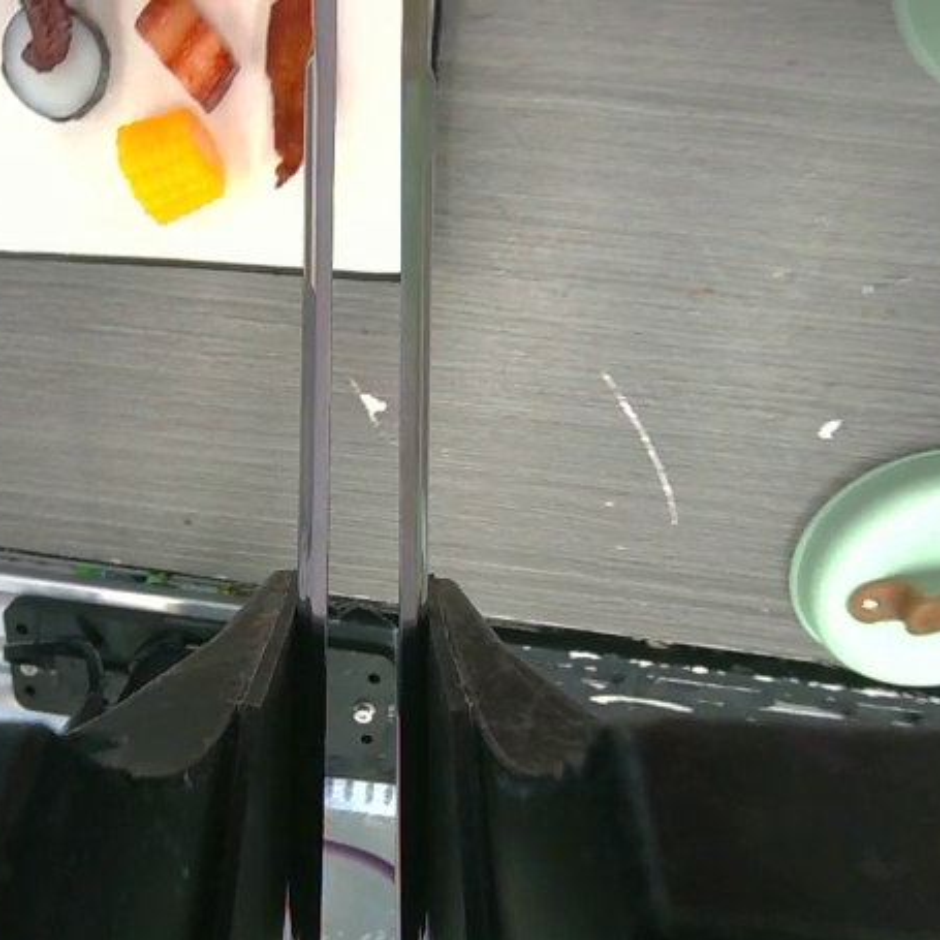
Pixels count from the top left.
After a left-right mirror of this image, would the green lid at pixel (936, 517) sit in the right or left half?
Answer: Left.
Mirror this picture across its horizontal midline: is the green lid now left or right of centre?
Answer: Right.
